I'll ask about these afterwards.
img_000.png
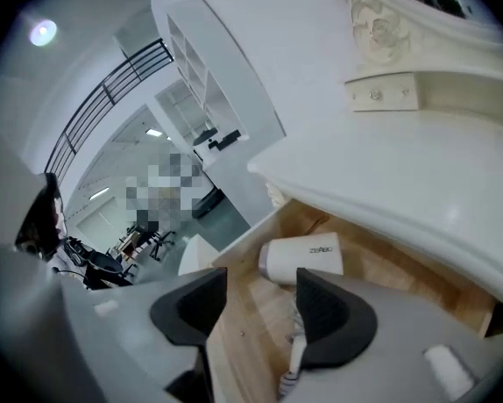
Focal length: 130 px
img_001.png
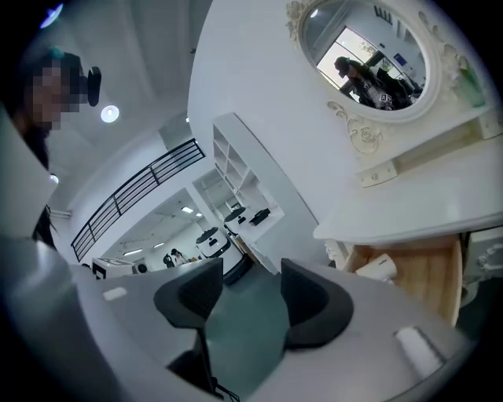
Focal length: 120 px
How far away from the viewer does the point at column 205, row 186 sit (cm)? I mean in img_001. ~352 cm
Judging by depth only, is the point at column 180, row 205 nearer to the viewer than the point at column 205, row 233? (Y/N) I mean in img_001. N
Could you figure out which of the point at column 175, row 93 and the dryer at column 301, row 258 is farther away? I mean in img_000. the point at column 175, row 93
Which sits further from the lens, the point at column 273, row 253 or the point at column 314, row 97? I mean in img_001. the point at column 273, row 253
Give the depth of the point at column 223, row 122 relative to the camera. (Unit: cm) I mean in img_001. ~98 cm
